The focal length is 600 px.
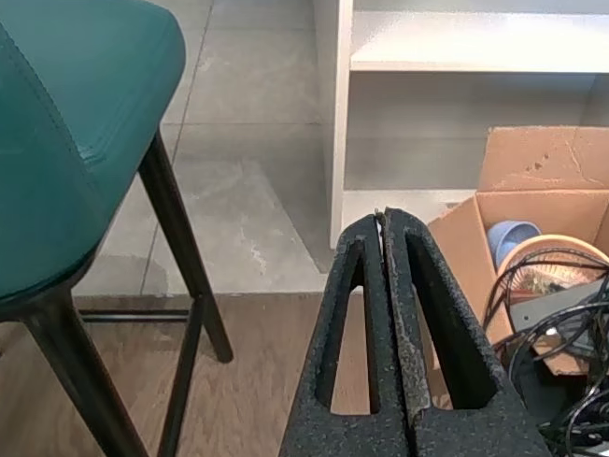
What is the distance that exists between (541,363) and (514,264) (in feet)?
0.892

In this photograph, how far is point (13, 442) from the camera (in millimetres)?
920

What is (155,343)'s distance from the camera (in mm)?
1054

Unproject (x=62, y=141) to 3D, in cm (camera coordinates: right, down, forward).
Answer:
(-14.7, -5.3, 37.5)

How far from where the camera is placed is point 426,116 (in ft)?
4.280

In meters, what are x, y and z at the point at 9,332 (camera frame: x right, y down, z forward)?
(-0.516, 0.183, 1.072)

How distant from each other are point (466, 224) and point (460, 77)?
406mm

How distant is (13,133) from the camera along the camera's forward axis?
33.7 cm

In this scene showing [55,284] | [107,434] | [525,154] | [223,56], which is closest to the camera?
[55,284]

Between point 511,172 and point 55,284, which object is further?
point 511,172

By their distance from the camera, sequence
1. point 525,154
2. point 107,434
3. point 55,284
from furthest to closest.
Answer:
point 525,154
point 107,434
point 55,284

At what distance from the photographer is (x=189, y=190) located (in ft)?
4.554

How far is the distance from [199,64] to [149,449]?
125.4 cm

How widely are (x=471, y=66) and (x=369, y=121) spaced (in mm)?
468

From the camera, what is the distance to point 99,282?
1166 millimetres

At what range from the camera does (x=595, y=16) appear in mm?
972

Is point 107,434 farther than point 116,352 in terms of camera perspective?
No

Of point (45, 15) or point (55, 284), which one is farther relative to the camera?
point (45, 15)

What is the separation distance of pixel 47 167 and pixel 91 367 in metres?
0.219

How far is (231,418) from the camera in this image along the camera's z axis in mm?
944

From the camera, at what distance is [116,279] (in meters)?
1.171

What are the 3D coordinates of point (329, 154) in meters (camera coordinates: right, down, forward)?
(0.047, -0.128, 1.047)

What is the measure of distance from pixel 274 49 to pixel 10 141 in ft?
5.480
